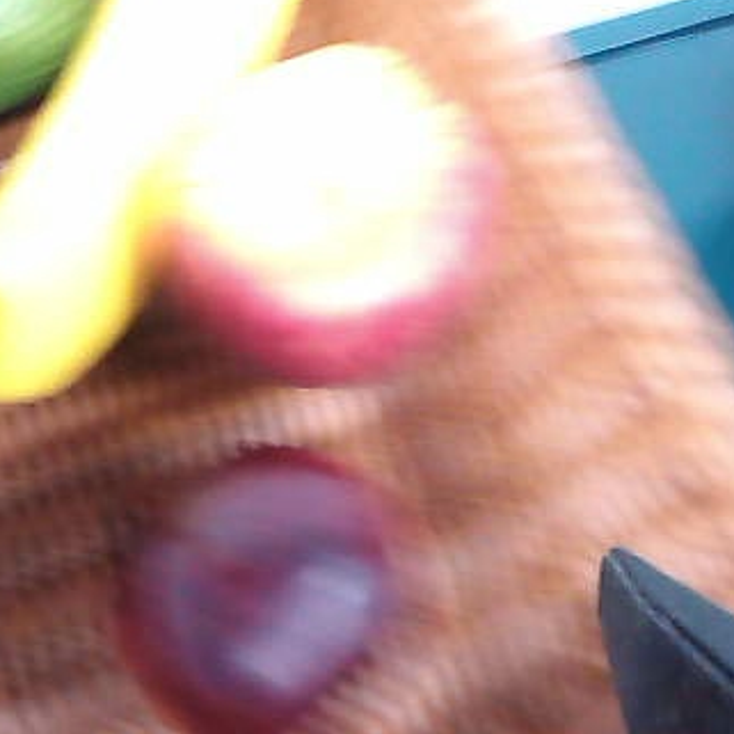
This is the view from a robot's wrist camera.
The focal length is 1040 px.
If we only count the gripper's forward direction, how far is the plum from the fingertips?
Close to 5.2 cm.
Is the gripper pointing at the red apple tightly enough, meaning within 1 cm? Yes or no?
No.
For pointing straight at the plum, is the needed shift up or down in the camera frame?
In the picture, down.
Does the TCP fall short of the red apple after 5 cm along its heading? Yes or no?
Yes.
